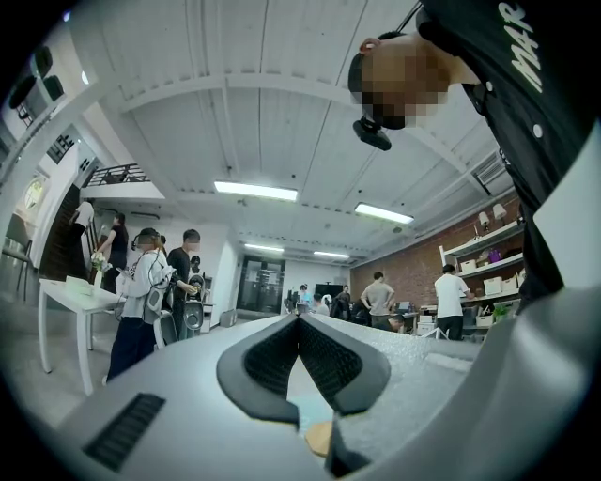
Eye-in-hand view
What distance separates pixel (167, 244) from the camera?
~3103 mm

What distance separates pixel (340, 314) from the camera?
~3168 mm

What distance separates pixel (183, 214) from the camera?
~3358 mm

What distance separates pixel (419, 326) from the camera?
~2196 mm

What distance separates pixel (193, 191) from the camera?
~2557 mm

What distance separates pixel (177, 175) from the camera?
~2094 mm

